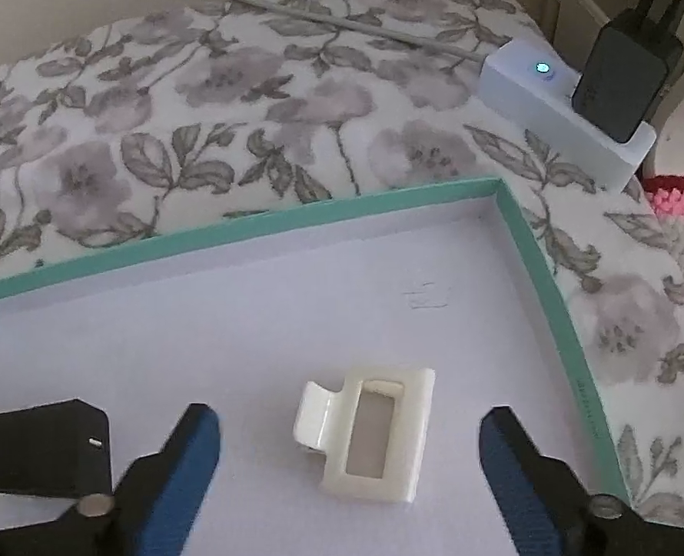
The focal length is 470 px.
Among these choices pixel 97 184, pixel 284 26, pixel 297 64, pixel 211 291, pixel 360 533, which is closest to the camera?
pixel 360 533

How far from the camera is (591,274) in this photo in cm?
22.3

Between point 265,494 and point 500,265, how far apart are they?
0.15 m

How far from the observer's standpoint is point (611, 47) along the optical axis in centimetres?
19.1

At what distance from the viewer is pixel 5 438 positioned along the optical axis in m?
0.16

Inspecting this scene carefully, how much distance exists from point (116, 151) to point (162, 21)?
17.0 centimetres

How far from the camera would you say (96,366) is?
204mm

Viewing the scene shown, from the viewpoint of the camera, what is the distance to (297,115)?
27.7cm

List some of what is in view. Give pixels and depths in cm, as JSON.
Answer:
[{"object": "black charger", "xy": [625, 83], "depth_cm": 19.9}, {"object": "shallow teal-rimmed box", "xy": [537, 252], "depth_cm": 19.7}, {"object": "black plug adapter", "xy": [49, 448], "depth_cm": 15.7}, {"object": "white power strip", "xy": [560, 106], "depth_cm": 24.4}]

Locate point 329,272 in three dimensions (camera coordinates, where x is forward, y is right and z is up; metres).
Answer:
(0.224, -0.006, 0.002)

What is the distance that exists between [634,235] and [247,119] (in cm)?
24.2

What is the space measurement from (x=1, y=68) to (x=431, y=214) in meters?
0.43

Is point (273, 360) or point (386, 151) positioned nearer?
point (273, 360)

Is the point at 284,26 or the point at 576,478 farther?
the point at 284,26

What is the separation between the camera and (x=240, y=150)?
0.851ft

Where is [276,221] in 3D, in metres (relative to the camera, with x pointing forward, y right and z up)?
(0.211, -0.030, 0.025)

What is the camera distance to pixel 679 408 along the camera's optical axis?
186 mm

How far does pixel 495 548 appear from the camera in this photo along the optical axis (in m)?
0.16
